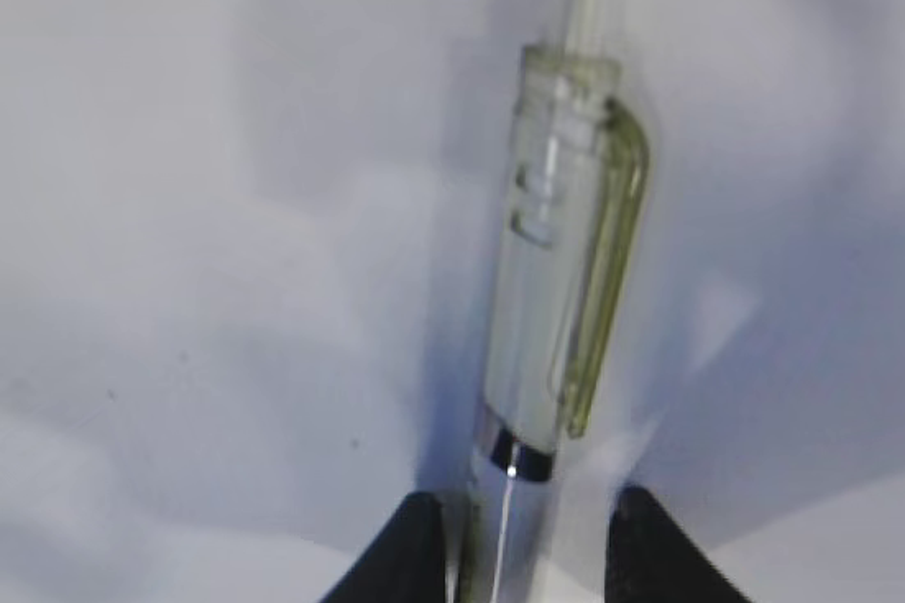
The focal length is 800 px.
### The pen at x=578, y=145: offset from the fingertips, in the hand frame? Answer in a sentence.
Travel 0.6 cm right, 5.7 cm up and 1.3 cm back.

